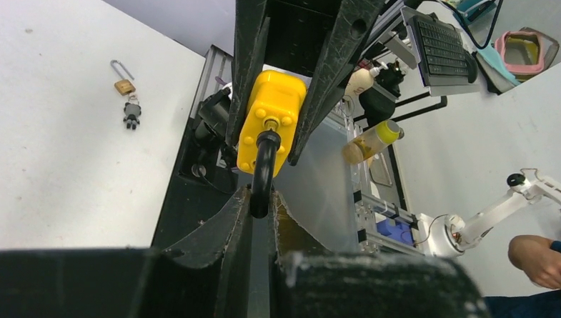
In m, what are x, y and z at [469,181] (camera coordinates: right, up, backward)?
(1.337, -0.162, -2.208)

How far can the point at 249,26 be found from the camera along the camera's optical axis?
0.161 meters

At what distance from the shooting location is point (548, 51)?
2153mm

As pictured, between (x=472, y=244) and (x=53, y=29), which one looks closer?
(x=53, y=29)

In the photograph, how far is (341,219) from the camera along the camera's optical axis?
0.823 meters

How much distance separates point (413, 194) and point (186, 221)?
2386mm

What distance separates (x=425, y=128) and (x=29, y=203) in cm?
279.8

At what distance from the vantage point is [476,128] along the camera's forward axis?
231.3cm

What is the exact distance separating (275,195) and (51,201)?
1.512ft

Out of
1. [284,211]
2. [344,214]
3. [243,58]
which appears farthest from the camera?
[344,214]

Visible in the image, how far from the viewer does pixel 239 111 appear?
169 mm

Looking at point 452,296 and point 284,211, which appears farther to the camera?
point 284,211

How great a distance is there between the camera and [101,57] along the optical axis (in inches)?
23.77

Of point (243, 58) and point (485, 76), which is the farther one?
point (485, 76)

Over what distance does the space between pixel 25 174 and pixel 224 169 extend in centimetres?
33.6

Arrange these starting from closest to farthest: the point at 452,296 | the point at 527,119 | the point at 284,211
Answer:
the point at 452,296
the point at 284,211
the point at 527,119

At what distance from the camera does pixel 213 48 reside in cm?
82.6

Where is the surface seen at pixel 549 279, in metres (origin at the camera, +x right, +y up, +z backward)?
(0.642, -0.288, -0.748)

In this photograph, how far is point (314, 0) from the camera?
17.6 cm

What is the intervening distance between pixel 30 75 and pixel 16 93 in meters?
0.045

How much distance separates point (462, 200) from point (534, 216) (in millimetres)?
425

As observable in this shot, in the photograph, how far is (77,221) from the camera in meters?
0.451

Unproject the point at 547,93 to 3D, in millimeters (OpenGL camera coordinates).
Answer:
(1724, 425, -2032)
